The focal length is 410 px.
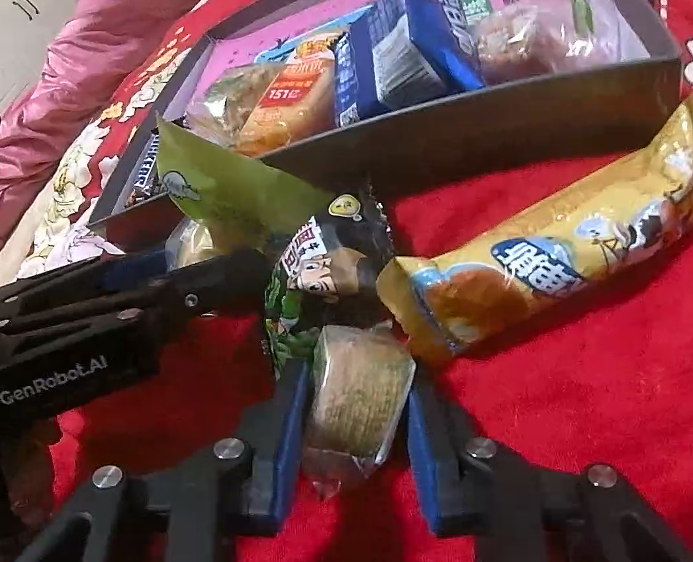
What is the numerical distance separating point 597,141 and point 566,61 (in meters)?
0.03

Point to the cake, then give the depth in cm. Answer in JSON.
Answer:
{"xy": [361, 393], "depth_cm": 10.2}

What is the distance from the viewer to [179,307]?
122mm

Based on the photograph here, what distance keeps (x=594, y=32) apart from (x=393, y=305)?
11.1 centimetres

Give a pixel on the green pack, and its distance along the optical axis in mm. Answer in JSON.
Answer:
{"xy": [228, 195], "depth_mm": 138}

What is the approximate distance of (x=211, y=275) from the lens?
0.13 meters

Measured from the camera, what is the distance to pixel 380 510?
0.327ft

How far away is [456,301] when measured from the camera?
0.10 meters

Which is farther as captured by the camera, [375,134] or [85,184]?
[85,184]

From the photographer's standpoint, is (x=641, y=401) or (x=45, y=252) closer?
(x=641, y=401)

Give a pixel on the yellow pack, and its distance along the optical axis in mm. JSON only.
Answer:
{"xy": [559, 241], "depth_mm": 92}

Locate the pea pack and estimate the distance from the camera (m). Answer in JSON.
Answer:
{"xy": [314, 294], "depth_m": 0.122}

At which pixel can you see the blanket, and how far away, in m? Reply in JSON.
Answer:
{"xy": [692, 400], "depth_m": 0.068}

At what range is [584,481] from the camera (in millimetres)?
62

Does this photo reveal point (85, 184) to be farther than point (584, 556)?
Yes

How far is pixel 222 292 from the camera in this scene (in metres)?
0.13

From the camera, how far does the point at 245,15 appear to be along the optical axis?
0.29m

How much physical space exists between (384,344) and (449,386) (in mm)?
22

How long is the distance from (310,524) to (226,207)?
111 millimetres

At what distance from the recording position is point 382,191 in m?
0.14

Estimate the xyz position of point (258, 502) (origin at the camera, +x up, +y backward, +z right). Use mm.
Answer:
(-41, -66, -16)

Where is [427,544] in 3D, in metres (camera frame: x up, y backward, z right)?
(-0.070, -0.089, 0.021)
